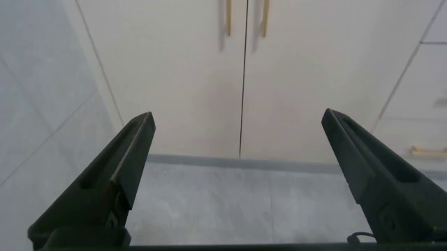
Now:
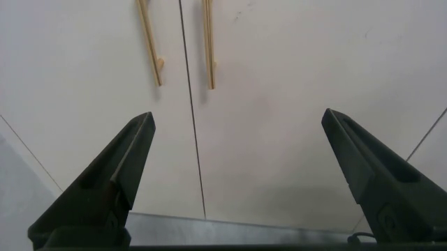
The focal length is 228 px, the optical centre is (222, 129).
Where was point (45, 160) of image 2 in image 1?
[127, 104]
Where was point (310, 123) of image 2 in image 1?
[325, 64]
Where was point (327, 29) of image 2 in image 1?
[338, 0]
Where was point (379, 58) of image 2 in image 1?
[367, 17]
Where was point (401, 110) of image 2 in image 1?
[382, 53]
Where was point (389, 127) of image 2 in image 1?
[375, 66]
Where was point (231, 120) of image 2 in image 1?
[273, 64]
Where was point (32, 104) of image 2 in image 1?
[135, 56]
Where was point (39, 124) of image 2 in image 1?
[135, 72]
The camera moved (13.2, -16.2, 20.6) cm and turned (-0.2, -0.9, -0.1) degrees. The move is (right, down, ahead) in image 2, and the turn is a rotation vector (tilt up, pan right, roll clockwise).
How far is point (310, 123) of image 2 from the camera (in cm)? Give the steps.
Match in image 1: (325, 64)
Lens distortion: small
With the camera's turn undone = (325, 64) rotated by (0.2, 0.9, 0.1) degrees = (330, 63)
Disparity in y = 63 - 123 = -60 px
Pixels from centre = 63 - 129 = -66 px
Depth = (focal length * move down - pixels from centre * move ahead) / disparity = (228 * (-16.2) - (-66) * 20.6) / (-60) = (-3693.6 - (-1359.6)) / (-60) = -2334 / (-60) = 38.9 cm
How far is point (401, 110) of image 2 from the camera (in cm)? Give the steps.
Match in image 1: (382, 53)
Lens distortion: too large to triangulate
Estimated depth ≈ 34.7 cm
